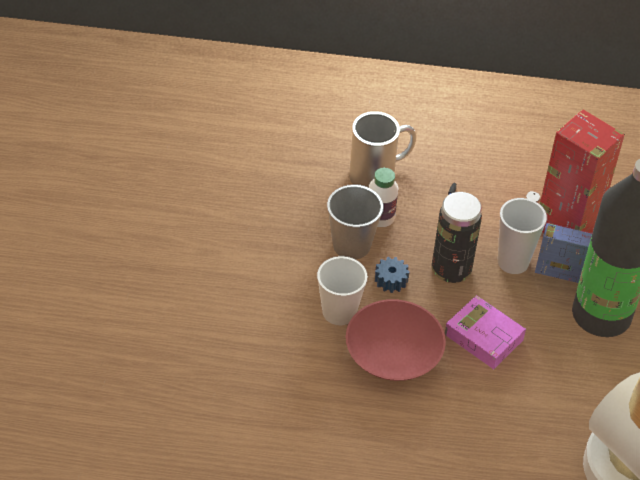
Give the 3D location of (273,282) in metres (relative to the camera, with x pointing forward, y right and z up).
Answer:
(2.134, -0.068, -0.062)

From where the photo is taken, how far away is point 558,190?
213.6 cm

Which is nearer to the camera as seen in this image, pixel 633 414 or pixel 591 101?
pixel 633 414

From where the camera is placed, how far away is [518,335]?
2054 millimetres

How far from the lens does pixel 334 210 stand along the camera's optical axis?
2.15 meters

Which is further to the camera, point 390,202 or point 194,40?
point 194,40

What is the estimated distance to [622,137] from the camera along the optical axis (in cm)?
207.0

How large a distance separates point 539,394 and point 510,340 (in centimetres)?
8.6

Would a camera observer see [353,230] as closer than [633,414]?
No

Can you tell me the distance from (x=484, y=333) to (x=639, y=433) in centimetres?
30.1

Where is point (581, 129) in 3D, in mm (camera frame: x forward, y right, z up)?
(2072, 372, 157)

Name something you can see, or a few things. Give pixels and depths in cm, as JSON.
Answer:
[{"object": "gear", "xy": [391, 274], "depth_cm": 212.3}]

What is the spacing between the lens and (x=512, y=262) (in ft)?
7.02

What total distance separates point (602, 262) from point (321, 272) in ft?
1.28

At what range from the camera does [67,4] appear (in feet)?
8.44

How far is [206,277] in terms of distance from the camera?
213.6 centimetres

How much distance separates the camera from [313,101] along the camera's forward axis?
93.86 inches

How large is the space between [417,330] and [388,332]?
0.04m
